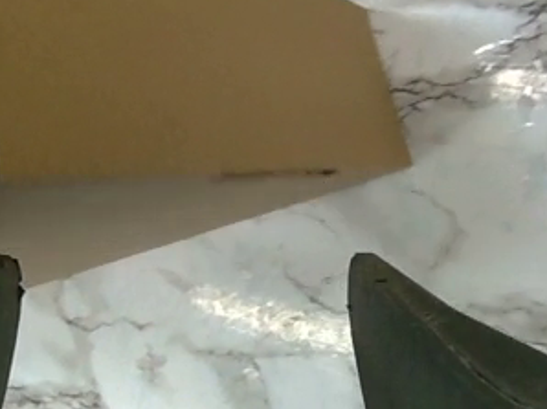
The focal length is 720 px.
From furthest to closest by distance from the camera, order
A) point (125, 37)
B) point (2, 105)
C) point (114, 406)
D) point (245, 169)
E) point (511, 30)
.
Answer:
point (114, 406) → point (511, 30) → point (245, 169) → point (125, 37) → point (2, 105)

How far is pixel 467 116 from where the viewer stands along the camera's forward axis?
0.813 ft

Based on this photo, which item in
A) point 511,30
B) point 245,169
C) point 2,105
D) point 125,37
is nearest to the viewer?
point 2,105

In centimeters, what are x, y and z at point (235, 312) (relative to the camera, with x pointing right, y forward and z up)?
(-1.6, 29.7, -4.4)

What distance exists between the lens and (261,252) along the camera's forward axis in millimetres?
289

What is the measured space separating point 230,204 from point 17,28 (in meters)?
0.101

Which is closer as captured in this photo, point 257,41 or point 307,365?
point 257,41

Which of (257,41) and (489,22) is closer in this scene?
(257,41)

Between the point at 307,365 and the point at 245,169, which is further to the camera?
the point at 307,365

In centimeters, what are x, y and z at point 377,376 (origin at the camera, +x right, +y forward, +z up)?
(1.8, 13.0, -3.0)

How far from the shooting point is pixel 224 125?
155 mm

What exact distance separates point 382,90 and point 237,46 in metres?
0.094

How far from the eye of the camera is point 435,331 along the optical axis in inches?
4.06

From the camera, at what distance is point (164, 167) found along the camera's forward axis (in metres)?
0.134

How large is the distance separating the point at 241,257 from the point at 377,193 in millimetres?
63

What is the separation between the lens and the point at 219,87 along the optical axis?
0.158 metres

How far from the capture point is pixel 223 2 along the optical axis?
0.555ft

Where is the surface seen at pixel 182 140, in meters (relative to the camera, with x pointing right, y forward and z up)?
(-0.018, 0.140, 0.013)

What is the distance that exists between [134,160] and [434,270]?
0.155 metres

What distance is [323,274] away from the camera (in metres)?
0.277

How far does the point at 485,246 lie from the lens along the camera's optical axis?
24.8cm

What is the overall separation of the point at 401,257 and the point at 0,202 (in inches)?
6.91

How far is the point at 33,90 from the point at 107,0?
3.0 cm
